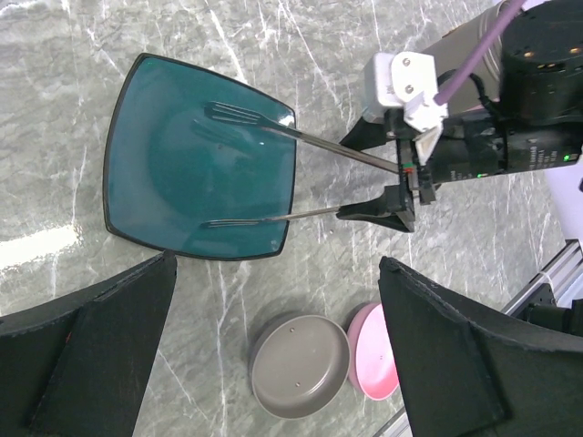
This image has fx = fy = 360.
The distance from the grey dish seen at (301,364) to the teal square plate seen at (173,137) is 271 millimetres.
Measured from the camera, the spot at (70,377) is 80 millimetres away.
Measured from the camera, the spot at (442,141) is 284 millimetres away.
